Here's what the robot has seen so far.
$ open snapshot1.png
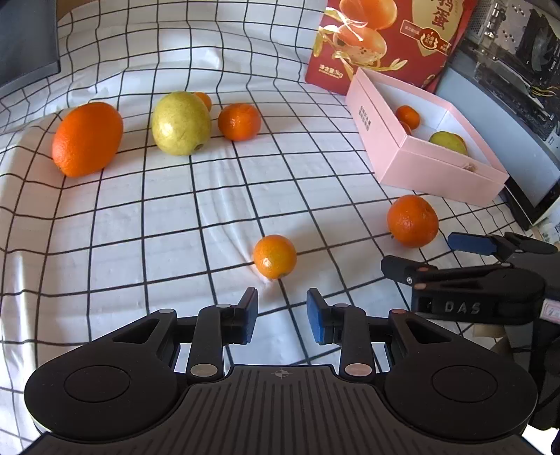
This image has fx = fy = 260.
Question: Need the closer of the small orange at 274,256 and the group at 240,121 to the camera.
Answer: the small orange

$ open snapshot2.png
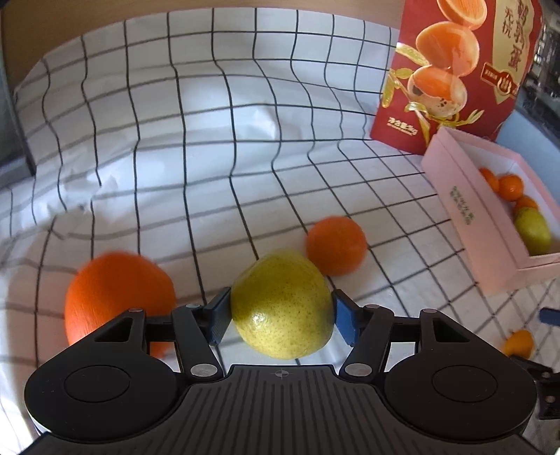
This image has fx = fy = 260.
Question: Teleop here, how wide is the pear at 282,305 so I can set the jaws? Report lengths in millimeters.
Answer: 52 mm

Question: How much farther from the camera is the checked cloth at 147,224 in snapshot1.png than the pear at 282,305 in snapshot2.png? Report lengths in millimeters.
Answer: 79 mm

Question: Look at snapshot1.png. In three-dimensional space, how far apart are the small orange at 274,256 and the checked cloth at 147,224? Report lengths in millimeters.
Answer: 109 mm

